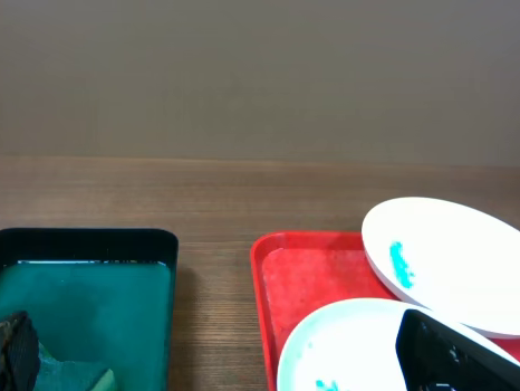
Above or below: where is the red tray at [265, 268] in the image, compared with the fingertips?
above
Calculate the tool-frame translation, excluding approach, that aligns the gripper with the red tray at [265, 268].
right by 0.048 metres, then down by 0.151 metres
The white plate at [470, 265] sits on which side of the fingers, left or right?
right
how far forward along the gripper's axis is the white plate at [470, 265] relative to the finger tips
0.238 metres
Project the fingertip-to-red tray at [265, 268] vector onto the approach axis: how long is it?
0.232 metres
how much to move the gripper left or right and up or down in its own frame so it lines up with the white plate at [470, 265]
right by 0.264 metres, then down by 0.152 metres
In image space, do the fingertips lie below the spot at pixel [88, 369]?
no
